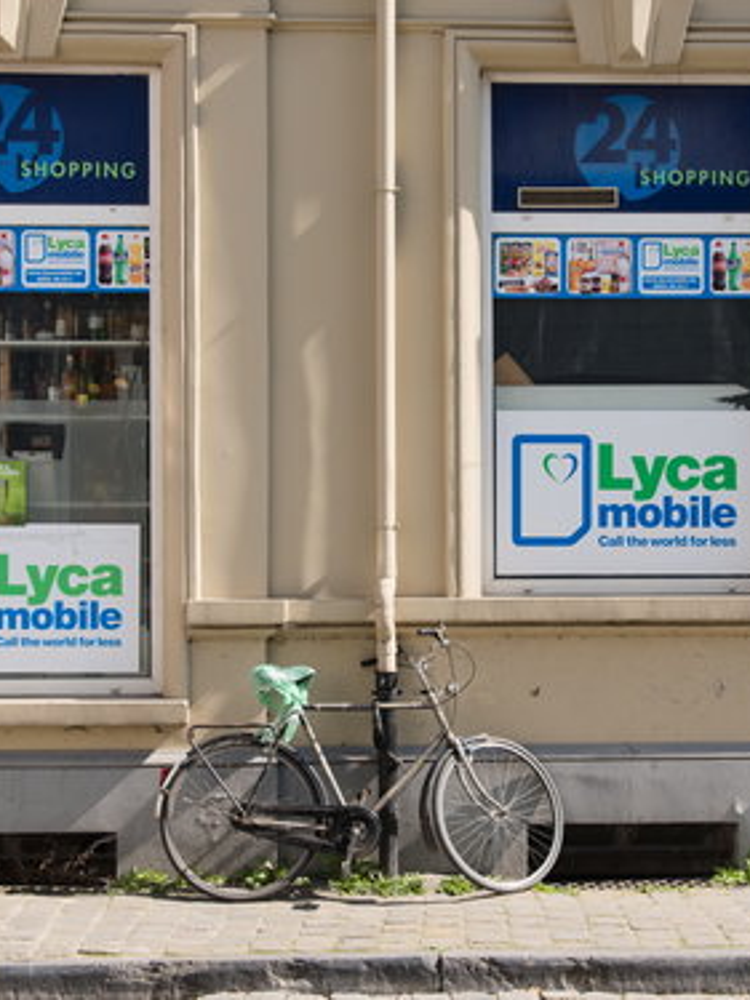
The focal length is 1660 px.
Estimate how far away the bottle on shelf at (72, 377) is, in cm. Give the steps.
Opposite edges: (70, 354), (70, 400)
Real size ≈ 22.1 cm
Size in pixels = 400 − 354 = 46 px
Distance from the camera = focal length × real size / size in pixels = 1660 × 22.1 / 46 = 797.5 cm
